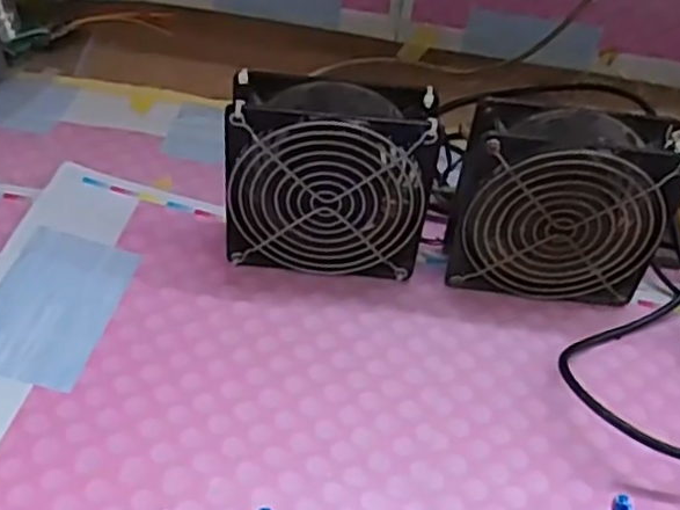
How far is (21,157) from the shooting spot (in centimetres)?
55.9

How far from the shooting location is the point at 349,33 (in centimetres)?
67.4

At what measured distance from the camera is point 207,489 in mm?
380

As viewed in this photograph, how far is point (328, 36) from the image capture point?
26.66 inches

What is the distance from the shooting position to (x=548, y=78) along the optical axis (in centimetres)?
64.6

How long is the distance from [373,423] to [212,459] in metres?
0.09

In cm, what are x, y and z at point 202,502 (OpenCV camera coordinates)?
(-6.8, 12.1, 37.5)

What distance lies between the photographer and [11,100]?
603 mm

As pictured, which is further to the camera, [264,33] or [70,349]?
[264,33]

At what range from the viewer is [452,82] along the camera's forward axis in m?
0.65

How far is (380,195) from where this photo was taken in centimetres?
45.0

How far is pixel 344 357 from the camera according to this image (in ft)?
1.48

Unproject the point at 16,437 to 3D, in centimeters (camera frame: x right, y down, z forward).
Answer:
(-16.5, 9.3, 38.8)

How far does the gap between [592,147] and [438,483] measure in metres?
0.20

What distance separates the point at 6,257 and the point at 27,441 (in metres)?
0.13

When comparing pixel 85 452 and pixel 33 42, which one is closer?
pixel 85 452

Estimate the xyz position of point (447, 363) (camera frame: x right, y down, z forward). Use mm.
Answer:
(63, 64, 452)

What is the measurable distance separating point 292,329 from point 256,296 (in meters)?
0.04

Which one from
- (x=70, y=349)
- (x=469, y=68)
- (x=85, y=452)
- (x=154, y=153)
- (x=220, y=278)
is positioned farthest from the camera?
(x=469, y=68)

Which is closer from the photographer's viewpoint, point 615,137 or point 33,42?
point 615,137

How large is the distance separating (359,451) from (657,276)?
0.801 feet

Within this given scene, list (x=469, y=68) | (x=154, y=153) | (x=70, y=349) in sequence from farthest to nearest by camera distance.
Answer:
(x=469, y=68) > (x=154, y=153) > (x=70, y=349)

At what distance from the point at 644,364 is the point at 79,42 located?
51.4 centimetres
